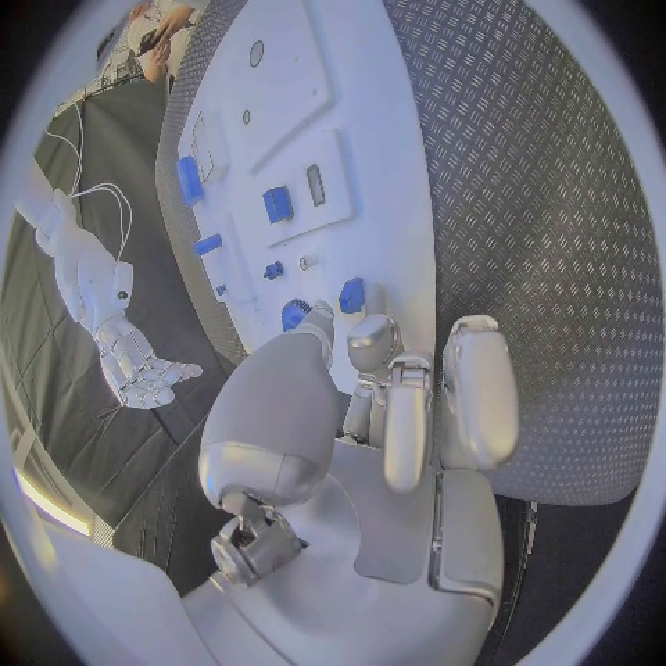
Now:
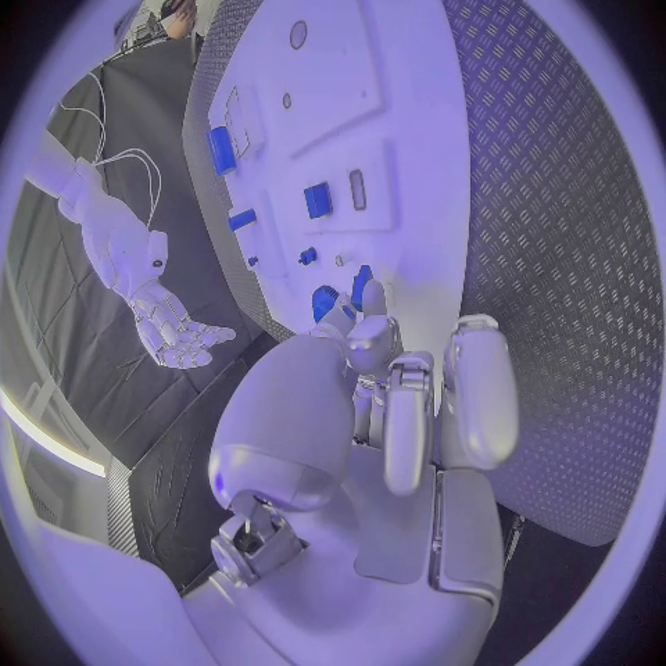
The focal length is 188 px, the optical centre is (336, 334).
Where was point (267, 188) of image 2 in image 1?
[231, 209]
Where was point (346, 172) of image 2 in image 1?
[303, 171]
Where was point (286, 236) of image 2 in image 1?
[252, 256]
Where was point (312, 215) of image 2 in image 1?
[273, 220]
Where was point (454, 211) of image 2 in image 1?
[412, 182]
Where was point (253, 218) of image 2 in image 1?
[219, 243]
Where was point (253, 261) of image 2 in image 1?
[221, 290]
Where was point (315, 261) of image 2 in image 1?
[282, 275]
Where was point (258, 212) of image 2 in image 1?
[224, 237]
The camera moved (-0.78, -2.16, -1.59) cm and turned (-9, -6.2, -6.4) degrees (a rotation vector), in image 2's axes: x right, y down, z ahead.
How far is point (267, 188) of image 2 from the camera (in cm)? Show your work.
In image 1: (231, 209)
Lens distortion: too large to triangulate
Depth ≈ 20.8 cm
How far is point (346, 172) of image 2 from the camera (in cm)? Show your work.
In image 1: (303, 171)
Lens distortion: too large to triangulate
Depth ≈ 12.3 cm
